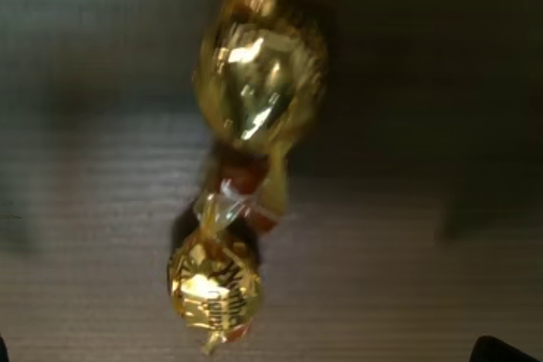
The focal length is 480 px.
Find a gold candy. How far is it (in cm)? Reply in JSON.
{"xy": [263, 52], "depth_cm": 7.8}
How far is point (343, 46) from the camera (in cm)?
9.1
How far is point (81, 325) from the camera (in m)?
0.13
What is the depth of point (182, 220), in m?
0.11
